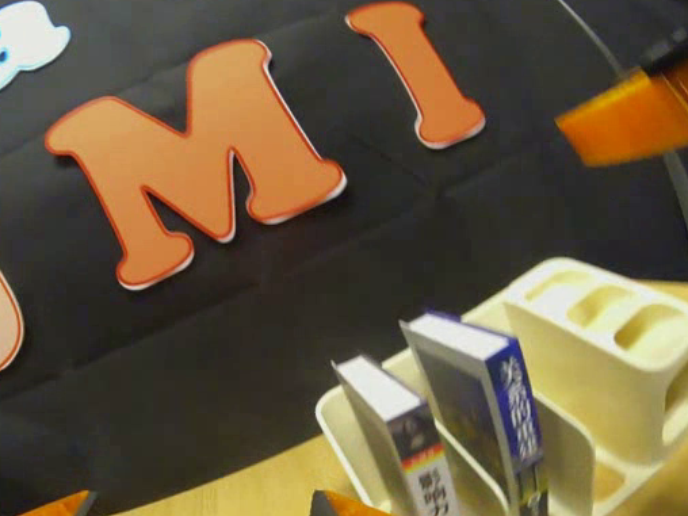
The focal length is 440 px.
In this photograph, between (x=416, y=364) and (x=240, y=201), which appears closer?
(x=416, y=364)

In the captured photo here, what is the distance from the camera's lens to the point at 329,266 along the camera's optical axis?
67.6cm

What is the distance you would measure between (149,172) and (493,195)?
0.56 metres

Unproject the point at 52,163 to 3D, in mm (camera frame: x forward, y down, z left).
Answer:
(535, -181, 425)

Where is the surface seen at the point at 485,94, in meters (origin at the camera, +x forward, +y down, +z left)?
(0.712, -0.331, -0.279)

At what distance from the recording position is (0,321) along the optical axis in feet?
1.70

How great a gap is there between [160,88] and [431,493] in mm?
664

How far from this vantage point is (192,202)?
0.59 m

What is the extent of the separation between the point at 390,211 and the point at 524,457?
18.83 inches

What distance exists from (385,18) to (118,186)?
55.5 centimetres

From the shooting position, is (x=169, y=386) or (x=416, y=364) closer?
(x=416, y=364)

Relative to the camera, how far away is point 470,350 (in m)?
0.32

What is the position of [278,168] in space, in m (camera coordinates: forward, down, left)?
(0.630, -0.151, 0.091)

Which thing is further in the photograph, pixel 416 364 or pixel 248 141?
pixel 248 141

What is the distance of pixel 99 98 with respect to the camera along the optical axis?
54.7 cm

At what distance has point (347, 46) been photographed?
0.65 meters

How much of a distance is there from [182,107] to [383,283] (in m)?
0.44

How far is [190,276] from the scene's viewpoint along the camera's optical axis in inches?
24.02

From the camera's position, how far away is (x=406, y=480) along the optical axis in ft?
0.87

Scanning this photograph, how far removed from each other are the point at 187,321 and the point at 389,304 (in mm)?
328

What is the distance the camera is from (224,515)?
1.769 ft
